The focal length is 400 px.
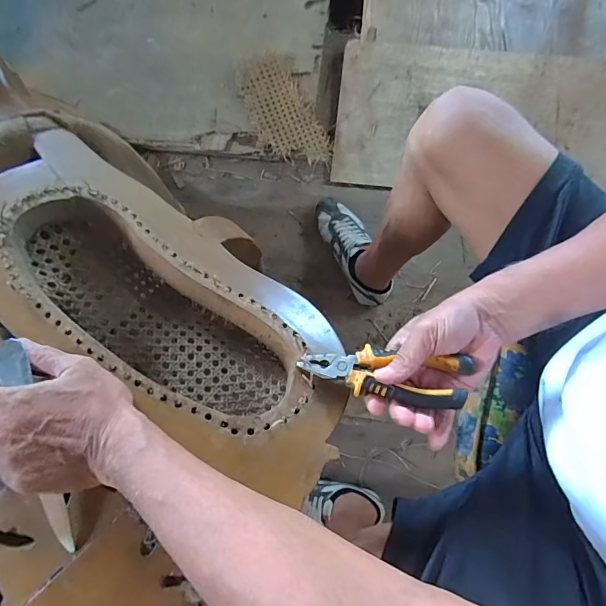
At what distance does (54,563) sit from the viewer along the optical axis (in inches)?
12.92

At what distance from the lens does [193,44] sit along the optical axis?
1051 millimetres

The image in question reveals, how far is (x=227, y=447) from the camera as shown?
14.34 inches

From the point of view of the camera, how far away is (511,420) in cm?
51.6

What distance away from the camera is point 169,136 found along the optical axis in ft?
3.285

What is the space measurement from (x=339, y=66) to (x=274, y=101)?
0.207 metres

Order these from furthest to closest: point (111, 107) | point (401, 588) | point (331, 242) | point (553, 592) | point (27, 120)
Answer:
point (111, 107) > point (331, 242) > point (27, 120) > point (553, 592) > point (401, 588)

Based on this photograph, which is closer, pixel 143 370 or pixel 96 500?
pixel 96 500

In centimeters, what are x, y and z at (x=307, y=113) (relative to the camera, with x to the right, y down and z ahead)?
(1.0, -47.3, 100.3)

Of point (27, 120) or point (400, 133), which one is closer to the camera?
point (27, 120)

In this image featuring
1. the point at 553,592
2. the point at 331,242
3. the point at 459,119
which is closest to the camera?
the point at 553,592

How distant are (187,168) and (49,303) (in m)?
0.722

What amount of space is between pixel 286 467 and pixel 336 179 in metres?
0.785

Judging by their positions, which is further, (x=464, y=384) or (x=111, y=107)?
(x=111, y=107)

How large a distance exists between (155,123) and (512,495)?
105.1cm

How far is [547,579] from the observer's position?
14.71 inches

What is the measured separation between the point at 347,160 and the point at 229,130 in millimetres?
306

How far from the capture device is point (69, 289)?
0.467m

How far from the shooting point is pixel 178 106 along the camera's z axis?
1.013 m

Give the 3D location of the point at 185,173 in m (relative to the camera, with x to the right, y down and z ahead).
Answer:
(-0.294, -0.325, 1.011)

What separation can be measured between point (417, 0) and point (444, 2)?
0.071 m

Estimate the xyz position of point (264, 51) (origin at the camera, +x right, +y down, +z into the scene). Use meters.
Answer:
(-0.101, -0.659, 1.054)

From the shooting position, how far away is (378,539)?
42.6 centimetres
